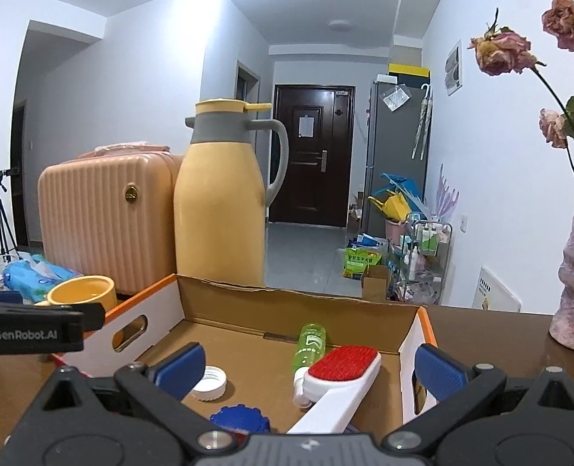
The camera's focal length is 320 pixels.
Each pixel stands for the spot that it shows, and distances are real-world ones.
Operator: Length of the straight line joining point (407, 43) and point (500, 284)?
Robot: 121.4 inches.
Operator: How far apart, point to point, are point (485, 47) and point (42, 326)?
Robot: 16.9 inches.
Operator: Point (42, 326) — depth?
Robot: 5.0 inches.
